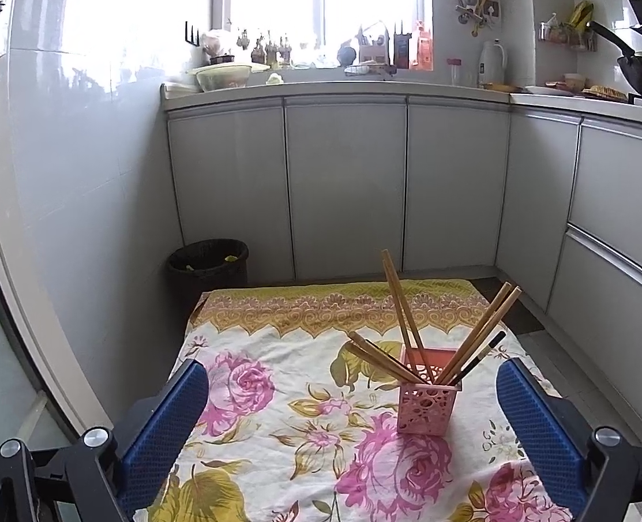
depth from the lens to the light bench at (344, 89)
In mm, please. 1038mm
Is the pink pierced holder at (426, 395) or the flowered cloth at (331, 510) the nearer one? the flowered cloth
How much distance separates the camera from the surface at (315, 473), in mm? 380mm
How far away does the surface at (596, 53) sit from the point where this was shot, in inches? 39.5in
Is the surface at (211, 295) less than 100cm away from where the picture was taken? yes
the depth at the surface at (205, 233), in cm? 121.5cm
